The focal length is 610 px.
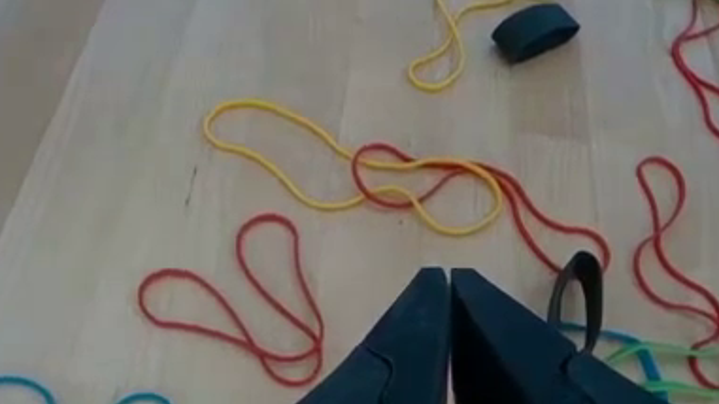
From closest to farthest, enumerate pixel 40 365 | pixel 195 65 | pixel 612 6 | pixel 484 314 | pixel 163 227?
pixel 484 314 < pixel 40 365 < pixel 163 227 < pixel 195 65 < pixel 612 6

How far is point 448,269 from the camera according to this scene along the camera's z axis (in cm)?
29.1

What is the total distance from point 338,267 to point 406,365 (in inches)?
8.46

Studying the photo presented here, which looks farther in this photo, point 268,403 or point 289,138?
point 289,138

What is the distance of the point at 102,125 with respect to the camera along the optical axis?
0.301 meters

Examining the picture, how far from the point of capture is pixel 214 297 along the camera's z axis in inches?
10.56

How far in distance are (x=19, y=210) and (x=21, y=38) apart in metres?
0.102

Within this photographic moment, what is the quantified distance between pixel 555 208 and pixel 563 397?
0.268m

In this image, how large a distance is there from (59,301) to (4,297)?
2.2 cm

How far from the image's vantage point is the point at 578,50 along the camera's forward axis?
1.237 feet

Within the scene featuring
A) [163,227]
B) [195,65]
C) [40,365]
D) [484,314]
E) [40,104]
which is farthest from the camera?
[195,65]

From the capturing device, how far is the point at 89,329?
9.99 inches

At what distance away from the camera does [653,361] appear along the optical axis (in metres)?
0.283

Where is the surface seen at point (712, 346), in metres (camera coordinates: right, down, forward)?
(0.171, 0.070, 0.292)

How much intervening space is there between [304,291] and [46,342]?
0.107m

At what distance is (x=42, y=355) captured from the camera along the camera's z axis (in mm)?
246

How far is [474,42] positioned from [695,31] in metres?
0.163

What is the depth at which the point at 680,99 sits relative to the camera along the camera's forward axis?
0.369 m

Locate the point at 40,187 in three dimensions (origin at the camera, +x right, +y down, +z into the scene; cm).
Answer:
(-14.5, -0.6, 28.0)

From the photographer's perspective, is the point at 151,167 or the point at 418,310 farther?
the point at 151,167

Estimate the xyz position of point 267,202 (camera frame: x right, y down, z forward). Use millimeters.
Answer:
(-44, 0, 294)

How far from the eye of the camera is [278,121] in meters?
0.317

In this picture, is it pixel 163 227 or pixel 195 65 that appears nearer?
pixel 163 227
